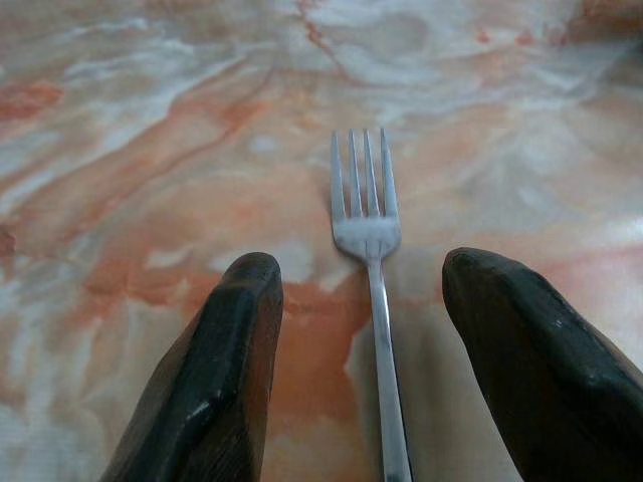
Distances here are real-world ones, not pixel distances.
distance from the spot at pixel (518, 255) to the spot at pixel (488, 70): 129 millimeters
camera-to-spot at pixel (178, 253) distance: 142 millimeters
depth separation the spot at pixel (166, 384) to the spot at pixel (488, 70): 155 millimeters
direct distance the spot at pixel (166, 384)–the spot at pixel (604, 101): 217 millimeters
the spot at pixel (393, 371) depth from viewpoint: 105 millimeters
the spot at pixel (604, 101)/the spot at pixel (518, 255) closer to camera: The spot at pixel (518, 255)
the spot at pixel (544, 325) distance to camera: 64 millimeters
